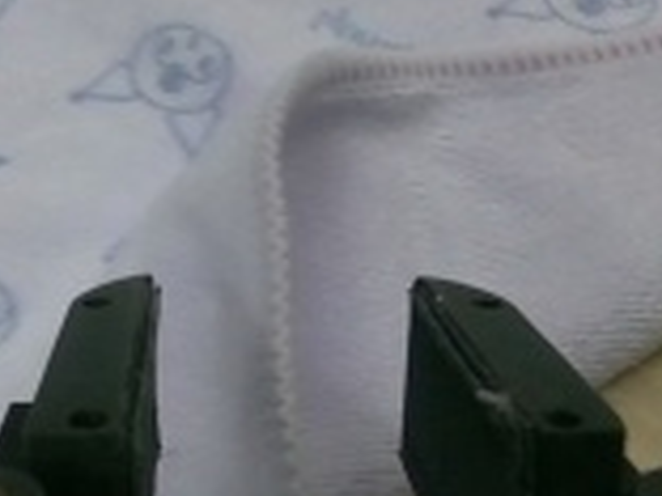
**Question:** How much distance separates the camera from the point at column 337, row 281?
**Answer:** 13.8 centimetres

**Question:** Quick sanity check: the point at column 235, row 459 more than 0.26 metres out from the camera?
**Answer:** nope

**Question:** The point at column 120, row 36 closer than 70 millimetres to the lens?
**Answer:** nope

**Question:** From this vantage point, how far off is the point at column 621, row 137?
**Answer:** 16.4 centimetres

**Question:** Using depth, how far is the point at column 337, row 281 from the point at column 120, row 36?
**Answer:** 7.1 centimetres

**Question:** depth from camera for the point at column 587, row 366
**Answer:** 13.3 centimetres

